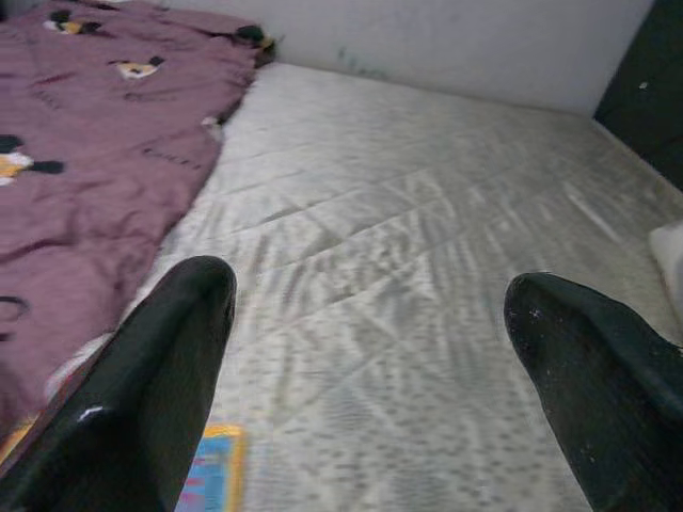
Verify: the spot at (228, 463) has smaller depth from the camera than the spot at (126, 42). Yes or no?
Answer: yes
Distance from camera: which is greater, the spot at (475, 403) or the spot at (561, 426)?
Answer: The spot at (475, 403) is more distant.
Give me the range from the camera to the spot at (360, 223). In centimetres, please.
Answer: 70.6 centimeters from the camera.
Guess how far the spot at (511, 402) is from the lens. In centimetres, please.
Answer: The depth is 48.3 centimeters.
